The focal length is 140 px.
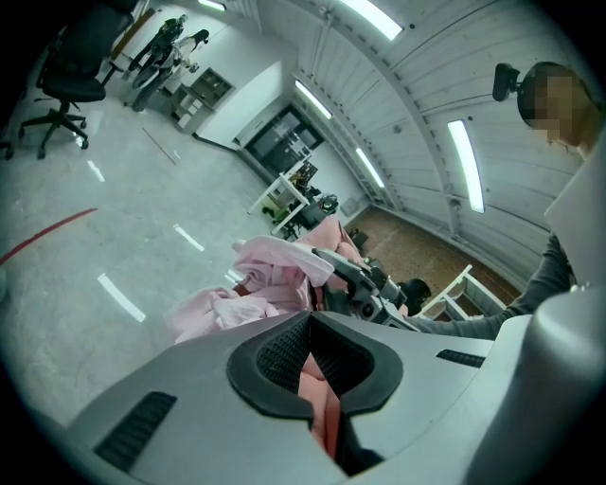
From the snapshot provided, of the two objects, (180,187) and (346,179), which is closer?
(180,187)

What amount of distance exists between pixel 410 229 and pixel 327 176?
3.023 m

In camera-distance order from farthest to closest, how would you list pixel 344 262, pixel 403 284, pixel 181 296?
pixel 403 284 → pixel 181 296 → pixel 344 262

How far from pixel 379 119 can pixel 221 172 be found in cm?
318.9

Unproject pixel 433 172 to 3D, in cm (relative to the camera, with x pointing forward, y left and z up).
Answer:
(200.0, -234.4, 127.9)

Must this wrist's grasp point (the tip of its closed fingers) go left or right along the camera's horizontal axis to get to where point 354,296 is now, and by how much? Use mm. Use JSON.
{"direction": "right", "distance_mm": 68}

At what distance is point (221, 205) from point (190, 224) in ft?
2.159

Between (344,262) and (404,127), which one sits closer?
(344,262)

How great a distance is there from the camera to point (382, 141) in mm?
2632

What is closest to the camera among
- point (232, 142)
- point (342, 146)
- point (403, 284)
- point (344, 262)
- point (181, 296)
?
point (344, 262)

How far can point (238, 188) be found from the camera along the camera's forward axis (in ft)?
7.879

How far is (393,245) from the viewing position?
343.7cm

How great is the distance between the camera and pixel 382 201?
460.8 cm

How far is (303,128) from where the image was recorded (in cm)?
435.6

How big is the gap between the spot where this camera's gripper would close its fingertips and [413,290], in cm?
142.4

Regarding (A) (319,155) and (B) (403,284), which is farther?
(A) (319,155)

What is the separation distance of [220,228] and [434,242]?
3.967 m

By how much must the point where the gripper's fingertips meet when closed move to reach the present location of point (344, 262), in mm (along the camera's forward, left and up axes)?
(107, -50, 21)

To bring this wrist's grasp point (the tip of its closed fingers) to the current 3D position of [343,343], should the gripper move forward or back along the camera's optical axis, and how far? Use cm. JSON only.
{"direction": "back", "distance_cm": 3.9}

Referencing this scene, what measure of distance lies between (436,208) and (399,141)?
1711mm

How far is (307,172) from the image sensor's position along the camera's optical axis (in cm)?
192.7

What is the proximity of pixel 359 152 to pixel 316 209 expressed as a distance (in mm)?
2027

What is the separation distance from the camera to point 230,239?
1349 millimetres

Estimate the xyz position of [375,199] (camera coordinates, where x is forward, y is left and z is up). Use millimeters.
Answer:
(4726, -2451, 1512)

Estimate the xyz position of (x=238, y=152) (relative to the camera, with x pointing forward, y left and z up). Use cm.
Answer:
(426.7, 236.9, 309.3)

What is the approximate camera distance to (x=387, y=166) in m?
3.210

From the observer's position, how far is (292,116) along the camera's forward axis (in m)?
4.182
